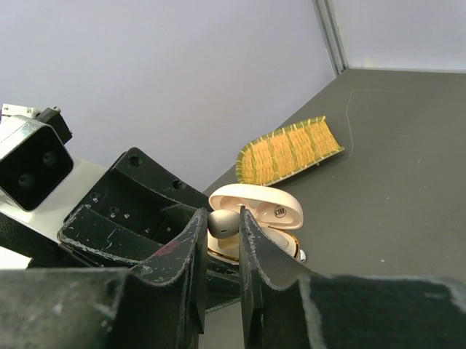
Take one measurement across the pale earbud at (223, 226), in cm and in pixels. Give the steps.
Actual size ≈ 1.5 cm
Opposite edges: (223, 209), (223, 238)
Size in pixels = 238 − 209 = 29 px
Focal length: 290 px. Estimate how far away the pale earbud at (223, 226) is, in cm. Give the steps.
Distance from the camera = focal length × actual size / size in pixels = 290 × 1.5 / 29 = 15.0 cm
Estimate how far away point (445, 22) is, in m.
0.542
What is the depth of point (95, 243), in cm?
15.6
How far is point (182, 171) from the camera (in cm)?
68.7
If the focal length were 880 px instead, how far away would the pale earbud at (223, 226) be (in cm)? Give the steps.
Distance from the camera = focal length × actual size / size in pixels = 880 × 1.5 / 29 = 45.5 cm
